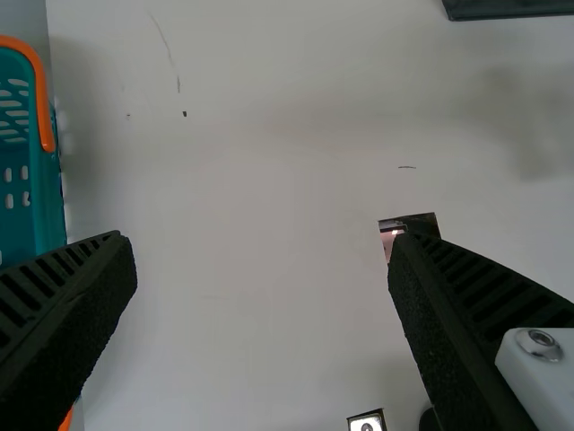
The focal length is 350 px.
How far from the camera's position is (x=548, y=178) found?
42.9 cm

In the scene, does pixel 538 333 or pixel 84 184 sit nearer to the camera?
pixel 538 333

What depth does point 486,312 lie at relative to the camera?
0.08m

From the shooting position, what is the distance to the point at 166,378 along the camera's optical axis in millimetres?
321

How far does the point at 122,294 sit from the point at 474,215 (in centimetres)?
40.2

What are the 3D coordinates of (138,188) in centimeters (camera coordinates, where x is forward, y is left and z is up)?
(35.4, 15.1, 2.2)

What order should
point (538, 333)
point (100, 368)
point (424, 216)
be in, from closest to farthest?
point (538, 333) → point (100, 368) → point (424, 216)

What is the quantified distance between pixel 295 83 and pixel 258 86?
43mm

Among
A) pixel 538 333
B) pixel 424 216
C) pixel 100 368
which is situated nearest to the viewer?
pixel 538 333

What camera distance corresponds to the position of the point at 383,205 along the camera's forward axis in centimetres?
38.9

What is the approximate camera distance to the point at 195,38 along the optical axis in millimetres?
400

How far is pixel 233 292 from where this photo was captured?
346 mm

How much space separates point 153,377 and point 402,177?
32.8 centimetres

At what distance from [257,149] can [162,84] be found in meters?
0.13

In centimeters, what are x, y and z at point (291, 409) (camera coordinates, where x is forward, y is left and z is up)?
(33.0, -0.4, -18.9)

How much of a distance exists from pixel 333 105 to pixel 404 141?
0.306 ft

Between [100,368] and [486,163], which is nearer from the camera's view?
[100,368]

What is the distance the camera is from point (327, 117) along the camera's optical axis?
403 millimetres

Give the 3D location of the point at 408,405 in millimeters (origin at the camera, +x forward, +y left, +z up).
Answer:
(347, -121, -195)

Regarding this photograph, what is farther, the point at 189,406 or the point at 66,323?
the point at 189,406

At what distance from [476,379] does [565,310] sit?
0.096 feet

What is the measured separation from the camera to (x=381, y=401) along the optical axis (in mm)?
344

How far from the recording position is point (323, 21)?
43.1 cm
